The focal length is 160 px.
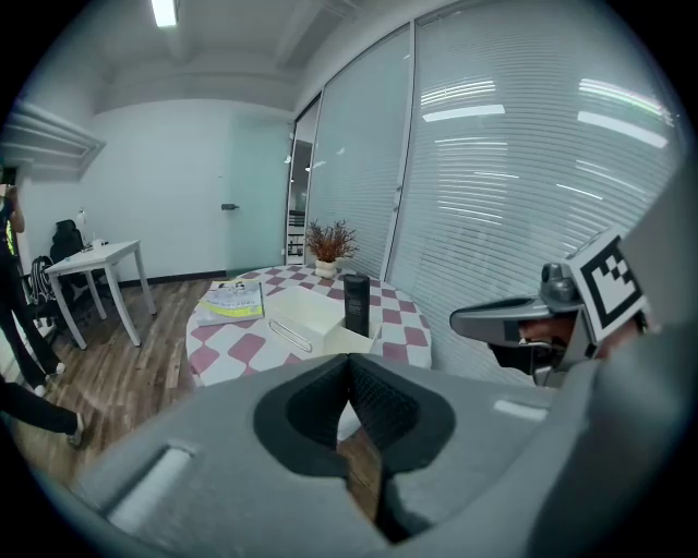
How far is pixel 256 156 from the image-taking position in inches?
70.38

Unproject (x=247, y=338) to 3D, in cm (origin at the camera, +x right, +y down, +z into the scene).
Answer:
(-25.1, 15.4, 35.4)

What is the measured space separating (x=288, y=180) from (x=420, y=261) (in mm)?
2331

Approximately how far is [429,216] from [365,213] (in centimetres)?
38.1

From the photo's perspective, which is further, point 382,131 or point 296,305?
point 382,131

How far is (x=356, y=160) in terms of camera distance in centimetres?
91.3

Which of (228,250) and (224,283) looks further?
(228,250)

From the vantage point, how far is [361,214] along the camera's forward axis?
0.935 m

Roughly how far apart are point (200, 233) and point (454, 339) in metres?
2.812

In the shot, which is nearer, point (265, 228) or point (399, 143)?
point (399, 143)

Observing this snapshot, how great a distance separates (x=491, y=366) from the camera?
1.512ft

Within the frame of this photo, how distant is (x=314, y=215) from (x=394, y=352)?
1374 mm

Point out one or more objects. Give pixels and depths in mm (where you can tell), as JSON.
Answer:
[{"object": "round red-and-white checked table", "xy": [235, 347], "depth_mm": 321}, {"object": "cream rectangular container", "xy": [303, 319]}]

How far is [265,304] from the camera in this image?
34.6cm

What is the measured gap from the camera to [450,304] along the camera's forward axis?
0.595 m

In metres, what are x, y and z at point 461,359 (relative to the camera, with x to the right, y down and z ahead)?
(0.468, 0.345, 0.562)

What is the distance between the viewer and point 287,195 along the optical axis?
2.233m

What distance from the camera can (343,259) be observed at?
1139 mm
